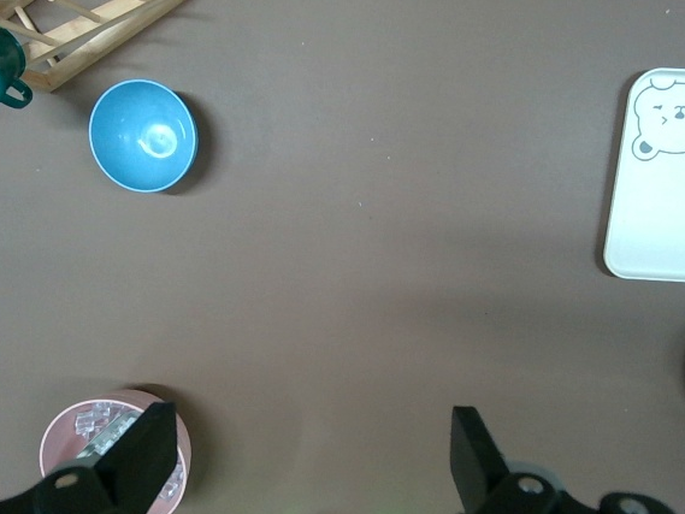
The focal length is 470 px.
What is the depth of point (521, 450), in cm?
68.1
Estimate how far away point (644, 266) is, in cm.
62.2
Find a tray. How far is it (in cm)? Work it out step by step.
Position in the image: (666, 236)
Edge pixels: (665, 69), (665, 279)
Span in the image = 279 − 69 = 210 px
Real span ≈ 27.1 cm
Distance = focal length × real span ÷ span in the image = 470 × 27.1 ÷ 210 = 60.7 cm
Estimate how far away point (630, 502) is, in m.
0.10
